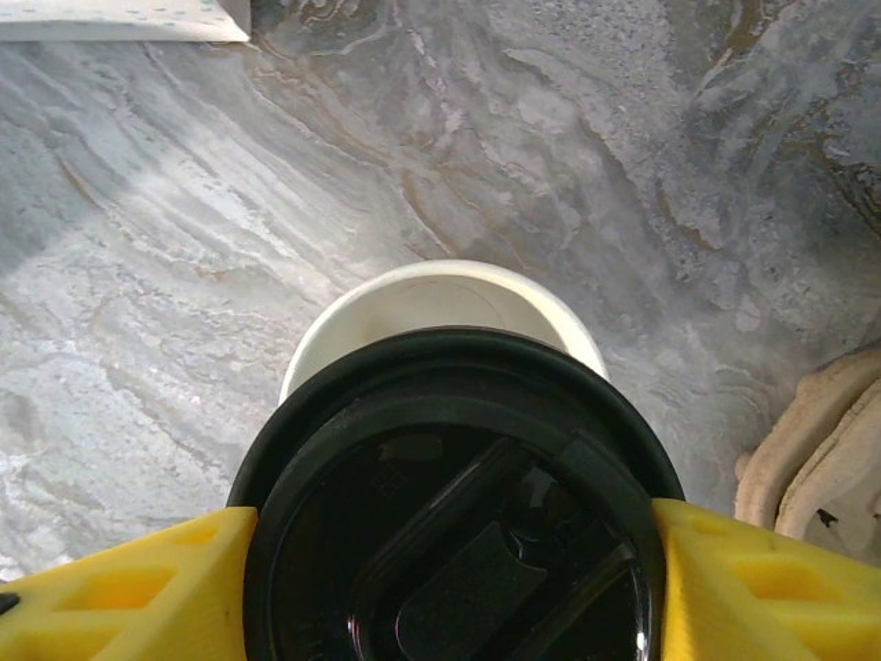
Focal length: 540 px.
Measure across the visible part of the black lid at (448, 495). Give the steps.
Physical size ≈ 8.0 cm
Edges: (231, 495), (680, 495)
Size in pixels = 680 − 231 = 449 px
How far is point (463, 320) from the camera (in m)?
0.196
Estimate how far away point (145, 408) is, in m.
0.230
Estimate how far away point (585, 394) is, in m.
0.094
